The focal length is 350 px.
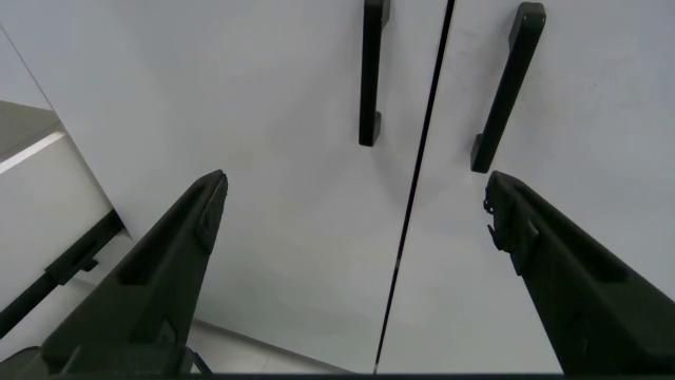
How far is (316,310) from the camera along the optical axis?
49.8cm

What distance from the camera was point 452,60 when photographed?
218mm

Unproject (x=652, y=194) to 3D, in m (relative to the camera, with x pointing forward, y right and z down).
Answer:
(0.235, 0.218, 0.003)

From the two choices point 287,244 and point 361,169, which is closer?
point 361,169

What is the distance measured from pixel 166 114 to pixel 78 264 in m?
0.280

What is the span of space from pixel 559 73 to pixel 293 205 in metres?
0.249

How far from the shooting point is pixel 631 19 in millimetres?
178

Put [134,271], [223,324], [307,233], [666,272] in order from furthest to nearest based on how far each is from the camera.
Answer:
1. [223,324]
2. [307,233]
3. [666,272]
4. [134,271]

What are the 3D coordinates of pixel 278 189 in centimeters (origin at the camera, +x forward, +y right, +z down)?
(34.8, -5.7, 0.0)

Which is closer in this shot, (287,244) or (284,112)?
(284,112)

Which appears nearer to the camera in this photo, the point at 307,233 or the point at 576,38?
the point at 576,38

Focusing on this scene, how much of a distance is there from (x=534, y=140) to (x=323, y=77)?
0.506ft

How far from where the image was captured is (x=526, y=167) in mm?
250

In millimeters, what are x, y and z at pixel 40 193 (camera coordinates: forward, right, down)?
(401, -347, 5)

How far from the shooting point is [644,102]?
7.89 inches

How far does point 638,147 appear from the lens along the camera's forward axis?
21.7 cm

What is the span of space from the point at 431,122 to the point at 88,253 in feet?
1.586

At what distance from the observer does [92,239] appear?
0.472m

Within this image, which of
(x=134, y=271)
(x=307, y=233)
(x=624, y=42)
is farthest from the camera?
(x=307, y=233)

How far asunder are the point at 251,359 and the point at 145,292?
0.666 m

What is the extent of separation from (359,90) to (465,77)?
0.073 metres

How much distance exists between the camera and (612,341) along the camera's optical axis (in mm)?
66

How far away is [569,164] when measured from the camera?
23.9cm
